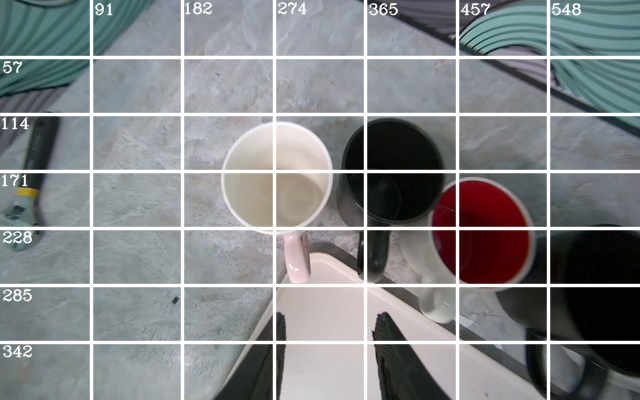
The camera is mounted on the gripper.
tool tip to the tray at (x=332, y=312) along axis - 9.6 centimeters
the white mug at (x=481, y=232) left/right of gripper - right
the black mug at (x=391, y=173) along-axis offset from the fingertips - 18.1 centimeters
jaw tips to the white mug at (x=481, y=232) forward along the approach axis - 12.9 centimeters
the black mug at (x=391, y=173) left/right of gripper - right
